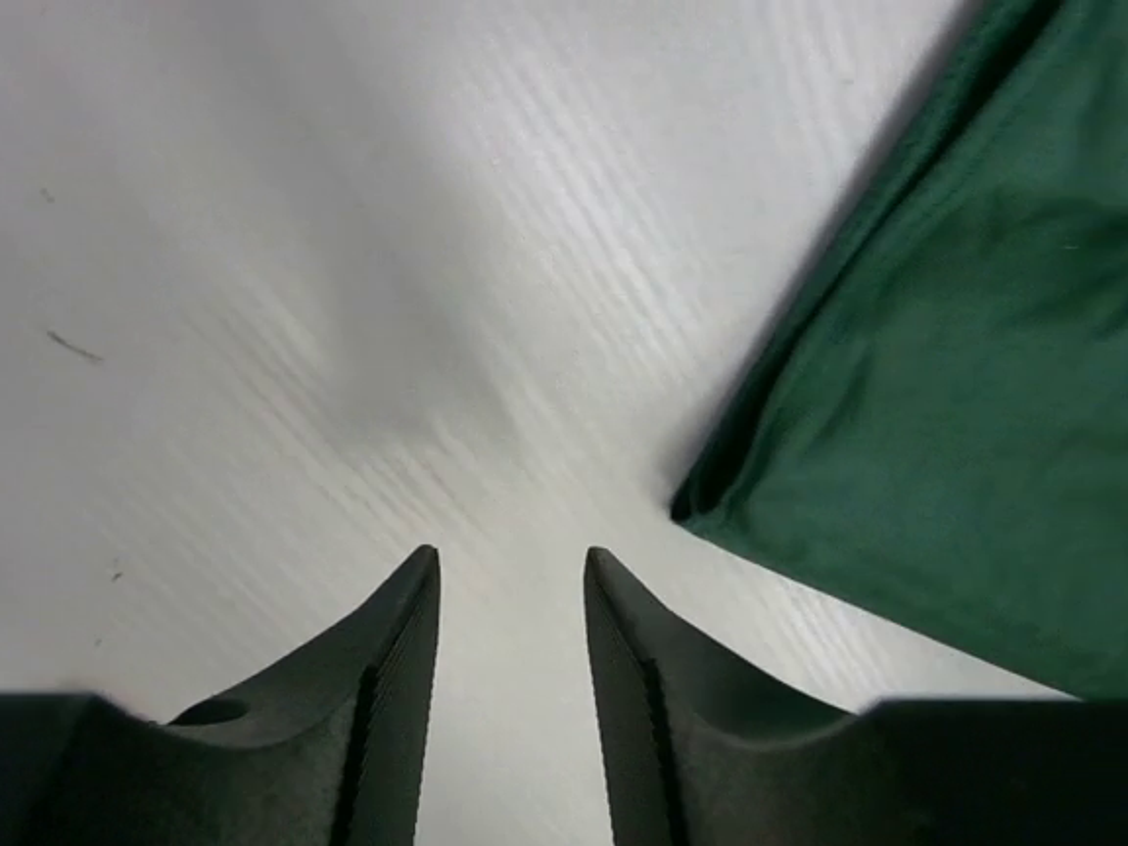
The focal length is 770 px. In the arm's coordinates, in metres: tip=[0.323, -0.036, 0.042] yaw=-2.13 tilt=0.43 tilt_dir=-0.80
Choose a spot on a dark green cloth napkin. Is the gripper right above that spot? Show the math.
Dark green cloth napkin: pixel (927, 451)
Spot straight below the gripper: (493, 484)
Offset right in the image ≈ 0.108 m
Offset up in the image ≈ 0.005 m
Image right, in the arm's axes = (cos(yaw), sin(yaw)) = (cos(-2.13), sin(-2.13)) = (-0.531, -0.848)
Image up, in the arm's axes = (-sin(yaw), cos(yaw)) = (0.848, -0.531)
Move = offset right * image right + offset up * image up = 0.108 * (-0.531, -0.848) + 0.005 * (0.848, -0.531) = (-0.053, -0.094) m
Goal = tip + move = (0.323, -0.036) + (-0.053, -0.094) = (0.270, -0.130) m
Distance to move = sqrt((-0.053)^2 + (-0.094)^2) = 0.108 m
Lined up (within 0.02 m)? 0.108 >= 0.02, so no
